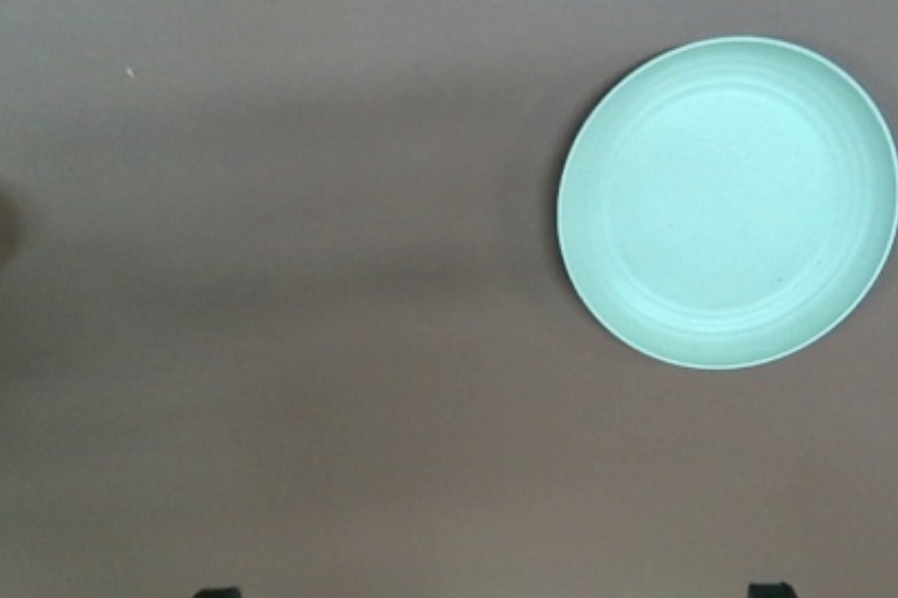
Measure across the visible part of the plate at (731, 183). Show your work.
True span ≈ 22.0 cm
Edges: (729, 38), (729, 368)
Span in the image = 368 - 38 = 330 px
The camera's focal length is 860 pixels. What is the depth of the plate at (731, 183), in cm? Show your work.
Depth = focal length * true span / span in the image = 860 * 22.0 / 330 = 57.3 cm
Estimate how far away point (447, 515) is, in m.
0.667
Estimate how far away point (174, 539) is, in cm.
67.5
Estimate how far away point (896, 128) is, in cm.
55.7
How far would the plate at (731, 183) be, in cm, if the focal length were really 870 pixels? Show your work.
Depth = focal length * true span / span in the image = 870 * 22.0 / 330 = 58.0 cm
